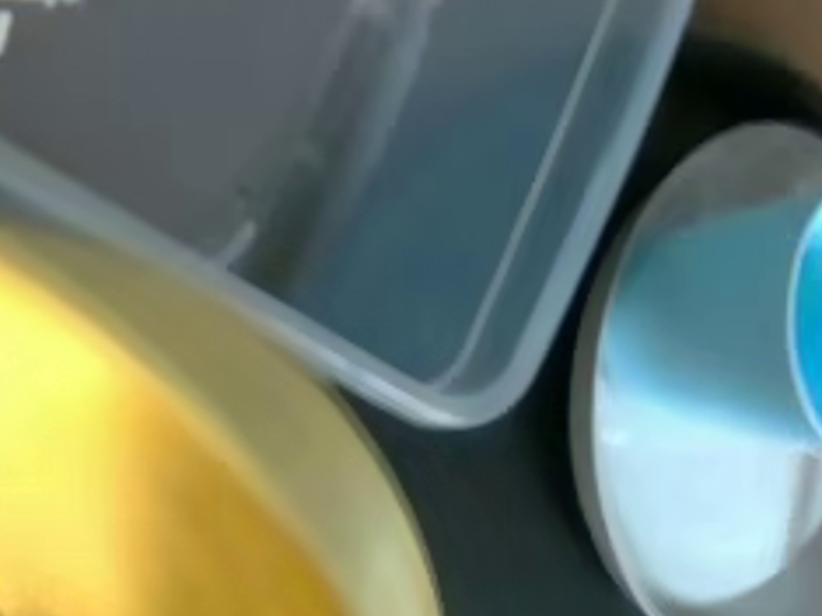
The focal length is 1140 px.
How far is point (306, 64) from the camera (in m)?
0.297
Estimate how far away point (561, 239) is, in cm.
21.9
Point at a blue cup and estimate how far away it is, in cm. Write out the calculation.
Location: (781, 316)
Opposite edges: (755, 431), (818, 198)
Apparent size = √((818 − 755)² + (431 − 198)²) = 241 px
Physical size ≈ 6.9 cm
Distance from the camera = focal length × physical size / apparent size = 1140 × 6.9 / 241 = 32.6 cm
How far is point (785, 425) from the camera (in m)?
0.320
